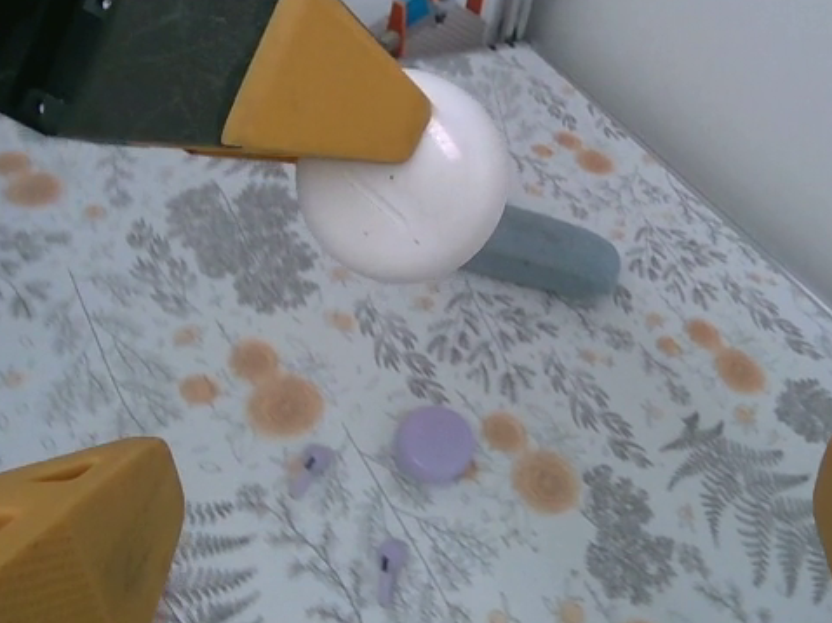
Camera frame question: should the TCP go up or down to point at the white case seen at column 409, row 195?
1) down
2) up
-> 2
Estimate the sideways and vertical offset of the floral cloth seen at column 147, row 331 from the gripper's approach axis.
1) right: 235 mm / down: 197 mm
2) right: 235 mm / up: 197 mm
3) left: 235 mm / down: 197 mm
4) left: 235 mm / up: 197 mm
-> 3
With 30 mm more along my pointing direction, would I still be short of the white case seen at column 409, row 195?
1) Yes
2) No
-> 1
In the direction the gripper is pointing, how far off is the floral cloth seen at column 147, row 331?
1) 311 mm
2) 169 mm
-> 1
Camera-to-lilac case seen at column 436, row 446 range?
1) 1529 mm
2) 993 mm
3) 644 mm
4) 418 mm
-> 4
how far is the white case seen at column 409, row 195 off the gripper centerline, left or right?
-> left: 19 mm
